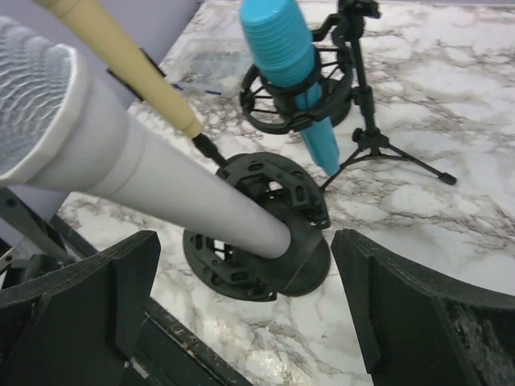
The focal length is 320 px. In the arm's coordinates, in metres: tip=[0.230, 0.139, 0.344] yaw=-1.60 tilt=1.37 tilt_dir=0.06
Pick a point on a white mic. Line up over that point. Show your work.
White mic: at (70, 138)
Where the gripper would land: (351, 315)
Error right in the image ≈ -0.018 m
Error up in the image ≈ 0.005 m
Image right, in the arm's axes = (cos(yaw), sin(yaw)) = (cos(-1.60), sin(-1.60)) = (-0.029, -1.000)
Image up, in the arm's axes = (-sin(yaw), cos(yaw)) = (1.000, -0.029)
Move = error right × image right + error up × image up = -0.018 × (-0.029, -1.000) + 0.005 × (1.000, -0.029) = (0.006, 0.018) m
Target = tip + move = (0.230, 0.139) + (0.006, 0.018) = (0.236, 0.157) m
Length of the move = √(0.006² + 0.018²) = 0.019 m
Lined up to begin with (within 0.02 m)? 0.019 < 0.02, so yes
